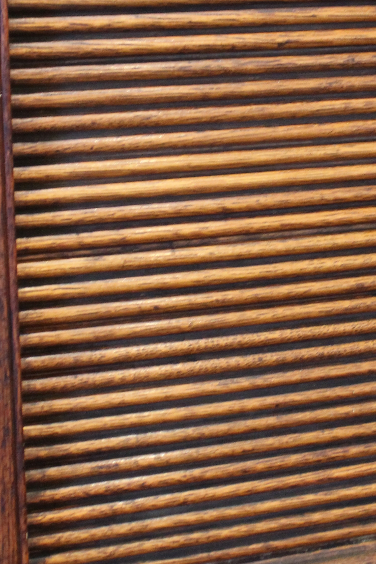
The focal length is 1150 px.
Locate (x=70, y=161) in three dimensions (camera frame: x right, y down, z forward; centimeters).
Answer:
(-9, -9, 87)

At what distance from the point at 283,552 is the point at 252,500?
54 millimetres

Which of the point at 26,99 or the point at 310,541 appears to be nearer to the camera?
the point at 26,99

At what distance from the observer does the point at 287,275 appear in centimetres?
93

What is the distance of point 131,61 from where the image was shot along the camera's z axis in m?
0.87

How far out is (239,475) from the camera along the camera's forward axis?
3.17ft

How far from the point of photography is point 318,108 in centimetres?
91

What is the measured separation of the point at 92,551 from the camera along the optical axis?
3.09 feet

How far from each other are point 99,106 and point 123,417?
0.80 ft

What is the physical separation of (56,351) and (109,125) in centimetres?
18

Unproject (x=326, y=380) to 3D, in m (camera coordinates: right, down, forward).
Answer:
(0.12, 0.08, 0.97)

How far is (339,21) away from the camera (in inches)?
35.4

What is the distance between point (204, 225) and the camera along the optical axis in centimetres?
91

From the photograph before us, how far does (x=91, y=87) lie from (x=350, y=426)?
363mm

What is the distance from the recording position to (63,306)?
89 cm

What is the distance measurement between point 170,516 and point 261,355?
15cm

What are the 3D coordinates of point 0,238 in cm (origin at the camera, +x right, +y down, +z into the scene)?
(-14, -3, 84)

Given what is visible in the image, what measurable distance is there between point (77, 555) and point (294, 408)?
0.68 ft

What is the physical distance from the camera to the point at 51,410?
0.91m

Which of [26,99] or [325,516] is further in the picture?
[325,516]
